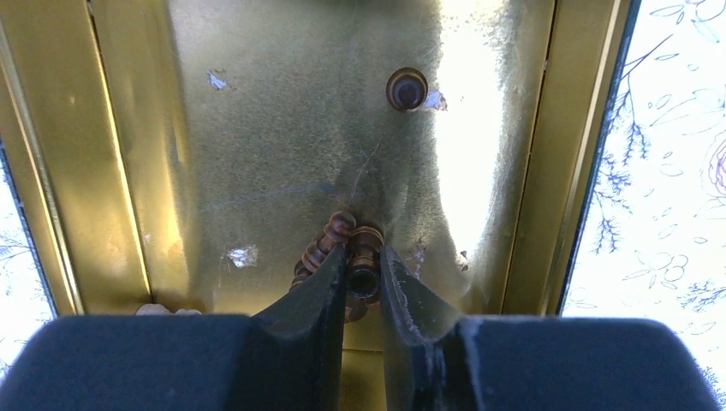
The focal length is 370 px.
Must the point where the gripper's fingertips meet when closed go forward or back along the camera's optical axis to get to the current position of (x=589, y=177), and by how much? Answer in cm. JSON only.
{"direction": "back", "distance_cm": 5.1}

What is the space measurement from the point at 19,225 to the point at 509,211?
0.750 feet

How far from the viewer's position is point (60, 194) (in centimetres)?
12.5

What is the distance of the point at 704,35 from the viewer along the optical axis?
13.2cm

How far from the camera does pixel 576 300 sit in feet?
0.565

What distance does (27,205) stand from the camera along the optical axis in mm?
112

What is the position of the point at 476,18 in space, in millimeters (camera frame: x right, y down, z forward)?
(39, -68, 131)

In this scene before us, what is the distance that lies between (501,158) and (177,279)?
157mm

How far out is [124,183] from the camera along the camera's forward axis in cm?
16.0

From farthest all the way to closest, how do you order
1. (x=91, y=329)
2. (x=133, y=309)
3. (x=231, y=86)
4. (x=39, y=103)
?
(x=133, y=309)
(x=231, y=86)
(x=39, y=103)
(x=91, y=329)

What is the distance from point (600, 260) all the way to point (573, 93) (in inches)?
3.47

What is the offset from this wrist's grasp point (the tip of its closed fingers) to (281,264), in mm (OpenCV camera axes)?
(-39, 7, 22)

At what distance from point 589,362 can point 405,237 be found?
13.2 cm

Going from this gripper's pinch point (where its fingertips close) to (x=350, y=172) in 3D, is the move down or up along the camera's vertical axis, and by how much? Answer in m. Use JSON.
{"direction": "up", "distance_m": 0.034}

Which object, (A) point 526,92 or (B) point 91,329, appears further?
(A) point 526,92

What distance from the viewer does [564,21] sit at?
12.4 cm

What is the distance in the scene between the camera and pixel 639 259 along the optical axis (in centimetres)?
16.3

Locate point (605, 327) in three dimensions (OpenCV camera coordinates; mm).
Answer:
(21, 11, 33)

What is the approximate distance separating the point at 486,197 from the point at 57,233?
0.519ft

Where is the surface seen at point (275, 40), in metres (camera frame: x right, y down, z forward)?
(-0.034, -0.063, 0.138)

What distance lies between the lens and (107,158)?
0.489ft

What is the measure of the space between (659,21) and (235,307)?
211 millimetres

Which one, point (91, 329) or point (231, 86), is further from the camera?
point (231, 86)

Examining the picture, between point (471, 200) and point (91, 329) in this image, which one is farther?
point (471, 200)

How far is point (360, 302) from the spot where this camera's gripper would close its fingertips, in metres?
0.020

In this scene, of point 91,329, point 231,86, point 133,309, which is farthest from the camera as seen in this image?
point 133,309

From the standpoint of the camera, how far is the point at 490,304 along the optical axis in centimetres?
17.2
